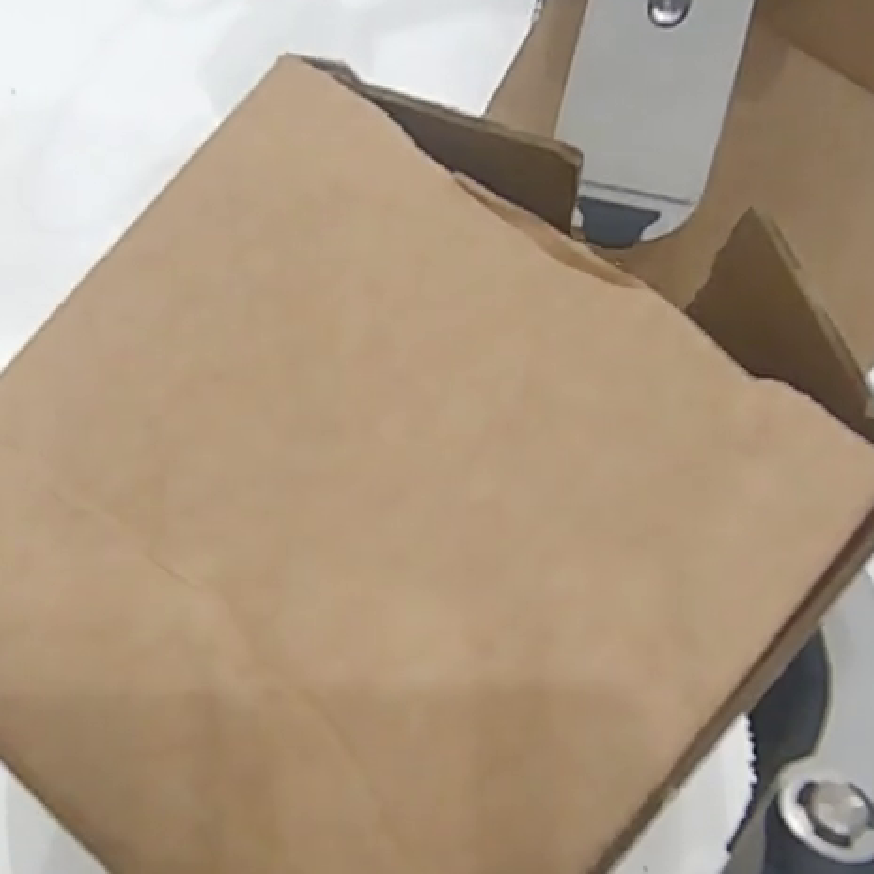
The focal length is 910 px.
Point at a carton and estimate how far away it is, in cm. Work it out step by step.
Location: (331, 421)
Endpoints: (204, 147), (800, 644)
Apparent size = √((800 - 204)² + (644 - 147)²) = 776 px
Physical size ≈ 8.6 cm
Depth = focal length · physical size / apparent size = 910 · 8.6 / 776 = 10.1 cm
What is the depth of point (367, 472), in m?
0.098
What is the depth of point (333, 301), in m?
0.104
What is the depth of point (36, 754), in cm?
9.3
